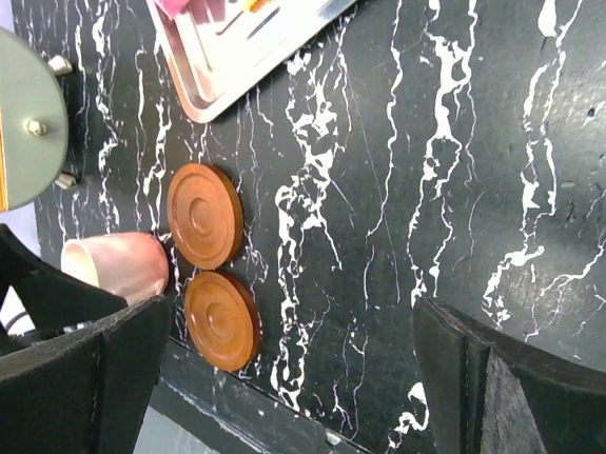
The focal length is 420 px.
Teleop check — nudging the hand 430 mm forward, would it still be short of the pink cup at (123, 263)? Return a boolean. false
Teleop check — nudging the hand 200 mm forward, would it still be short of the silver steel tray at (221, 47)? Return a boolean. true
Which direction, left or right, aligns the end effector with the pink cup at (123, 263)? left
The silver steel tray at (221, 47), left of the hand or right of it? left
